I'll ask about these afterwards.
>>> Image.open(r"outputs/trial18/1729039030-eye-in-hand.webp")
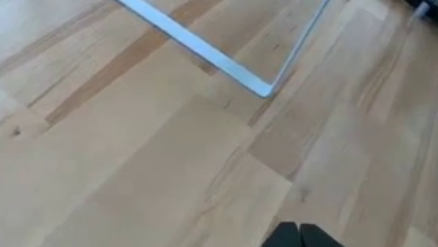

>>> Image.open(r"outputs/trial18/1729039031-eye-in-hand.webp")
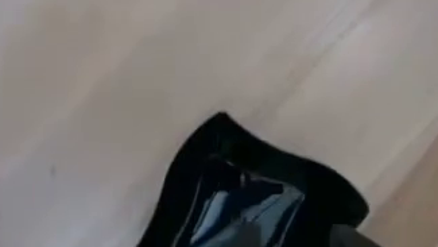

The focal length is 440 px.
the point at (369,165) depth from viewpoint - 9.0 inches
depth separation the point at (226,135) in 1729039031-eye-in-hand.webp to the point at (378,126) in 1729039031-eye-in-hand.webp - 1.4 inches
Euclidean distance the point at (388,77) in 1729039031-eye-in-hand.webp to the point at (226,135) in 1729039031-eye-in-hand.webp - 3.9 inches
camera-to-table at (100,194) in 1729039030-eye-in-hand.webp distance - 9.4 inches
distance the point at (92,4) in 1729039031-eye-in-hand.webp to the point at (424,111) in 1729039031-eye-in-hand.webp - 6.9 inches
